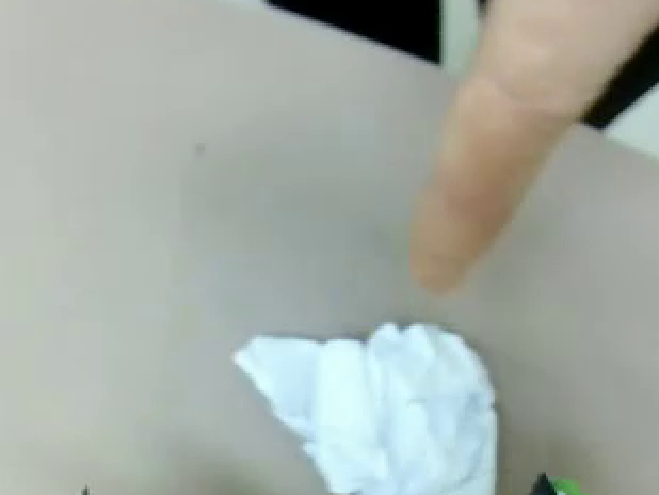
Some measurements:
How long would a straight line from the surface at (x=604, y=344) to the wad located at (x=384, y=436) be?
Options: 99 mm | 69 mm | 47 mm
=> 69 mm
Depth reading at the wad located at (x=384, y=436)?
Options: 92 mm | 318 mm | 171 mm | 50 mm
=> 171 mm
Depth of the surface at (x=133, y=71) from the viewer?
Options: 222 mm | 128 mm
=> 222 mm
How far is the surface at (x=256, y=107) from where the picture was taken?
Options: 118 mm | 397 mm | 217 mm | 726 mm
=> 217 mm
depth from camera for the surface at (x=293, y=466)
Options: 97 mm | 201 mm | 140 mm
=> 201 mm
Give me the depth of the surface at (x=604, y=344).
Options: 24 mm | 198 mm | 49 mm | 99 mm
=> 198 mm
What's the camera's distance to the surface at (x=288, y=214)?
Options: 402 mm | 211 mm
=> 211 mm
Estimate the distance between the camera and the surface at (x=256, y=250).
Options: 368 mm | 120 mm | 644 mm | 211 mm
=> 211 mm
